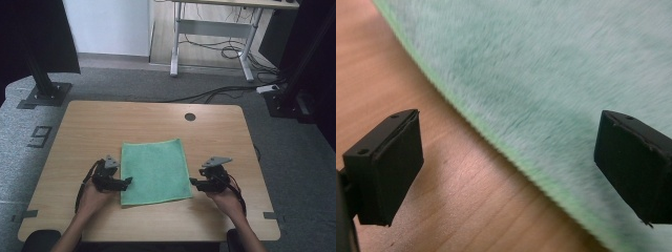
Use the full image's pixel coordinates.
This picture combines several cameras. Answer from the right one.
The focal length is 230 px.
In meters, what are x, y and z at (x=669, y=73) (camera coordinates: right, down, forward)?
(0.097, -0.031, 0.137)

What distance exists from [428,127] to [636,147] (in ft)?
0.300

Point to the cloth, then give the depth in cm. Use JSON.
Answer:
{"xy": [587, 74], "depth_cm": 12.8}

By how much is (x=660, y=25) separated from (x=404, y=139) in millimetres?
180

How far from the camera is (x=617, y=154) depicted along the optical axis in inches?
3.34

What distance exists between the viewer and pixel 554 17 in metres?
0.150

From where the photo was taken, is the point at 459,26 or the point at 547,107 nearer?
the point at 547,107

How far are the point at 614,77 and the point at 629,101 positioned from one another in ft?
0.056

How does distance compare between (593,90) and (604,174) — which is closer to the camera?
(604,174)

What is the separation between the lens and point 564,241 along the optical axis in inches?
3.83

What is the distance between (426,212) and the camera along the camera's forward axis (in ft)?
0.323

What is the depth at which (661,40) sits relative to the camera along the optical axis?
15.2cm

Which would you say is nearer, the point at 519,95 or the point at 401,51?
the point at 519,95

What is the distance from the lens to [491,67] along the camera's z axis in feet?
0.396

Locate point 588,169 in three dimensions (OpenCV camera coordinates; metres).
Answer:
(0.037, 0.019, 0.101)

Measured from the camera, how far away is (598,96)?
0.120m

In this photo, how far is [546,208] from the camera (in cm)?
10.2

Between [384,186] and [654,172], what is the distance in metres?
0.081
